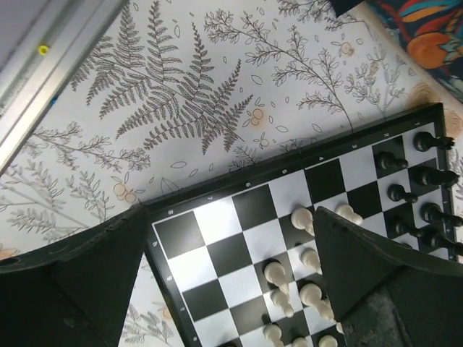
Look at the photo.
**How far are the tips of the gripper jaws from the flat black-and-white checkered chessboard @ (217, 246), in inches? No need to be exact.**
3 inches in a straight line.

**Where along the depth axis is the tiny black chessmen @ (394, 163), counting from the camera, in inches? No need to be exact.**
It's about 9 inches away.

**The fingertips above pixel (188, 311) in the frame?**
Yes.

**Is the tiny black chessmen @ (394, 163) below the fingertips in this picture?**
No.

